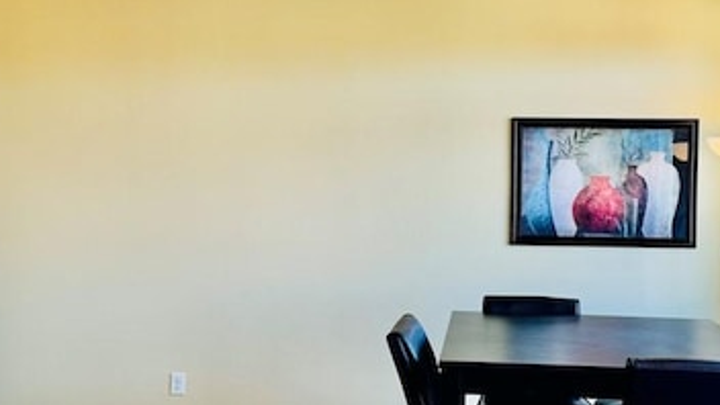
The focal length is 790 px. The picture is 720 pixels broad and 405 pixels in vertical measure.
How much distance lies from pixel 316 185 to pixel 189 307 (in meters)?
0.98

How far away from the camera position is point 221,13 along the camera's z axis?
4484 millimetres

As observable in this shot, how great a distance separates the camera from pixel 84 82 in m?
4.58

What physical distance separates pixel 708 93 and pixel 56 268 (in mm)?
3727

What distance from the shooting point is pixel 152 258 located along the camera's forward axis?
180 inches

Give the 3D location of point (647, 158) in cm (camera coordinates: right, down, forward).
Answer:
(157, -24, 417)

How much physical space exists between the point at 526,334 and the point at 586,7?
205cm

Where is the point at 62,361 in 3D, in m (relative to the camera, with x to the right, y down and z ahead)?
(-1.63, 0.88, 4.63)

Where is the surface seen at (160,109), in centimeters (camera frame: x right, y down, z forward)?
(-108, -51, 453)

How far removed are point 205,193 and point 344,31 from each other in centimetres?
118

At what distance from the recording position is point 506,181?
4299 millimetres

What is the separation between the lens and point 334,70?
4.41 m

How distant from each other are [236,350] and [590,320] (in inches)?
79.7

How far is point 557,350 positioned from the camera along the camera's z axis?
2756mm

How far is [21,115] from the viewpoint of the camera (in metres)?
4.63

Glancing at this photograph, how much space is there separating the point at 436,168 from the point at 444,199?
0.18m

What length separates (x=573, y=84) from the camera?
424 cm

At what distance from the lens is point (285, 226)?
4.47m
